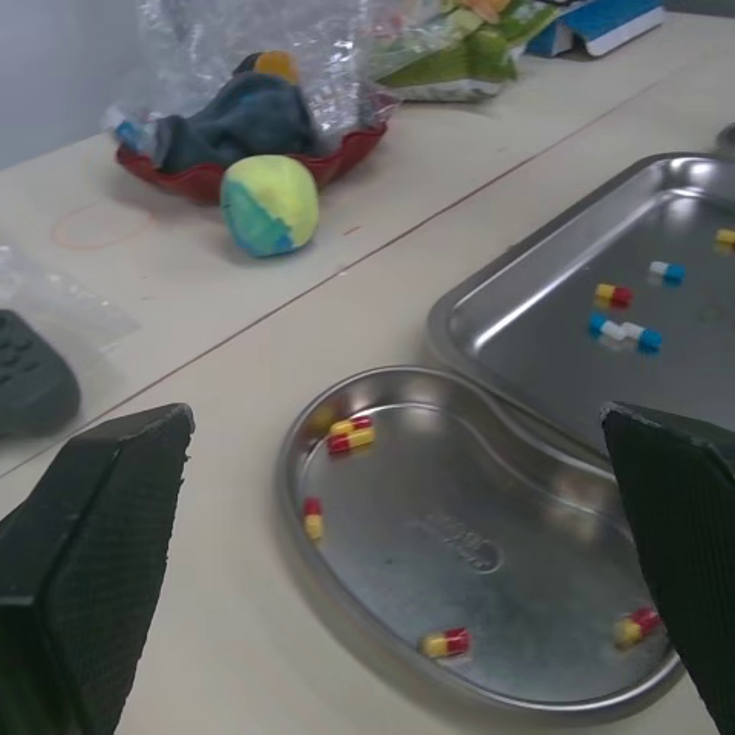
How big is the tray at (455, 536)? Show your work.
Real size ≈ 17.2 cm
Edges: (291, 430), (674, 678)
Size in pixels = √((674 − 291)² + (678 − 430)²) = 456 px
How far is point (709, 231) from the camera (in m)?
0.40
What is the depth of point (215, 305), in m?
0.39
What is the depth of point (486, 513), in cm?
25.6
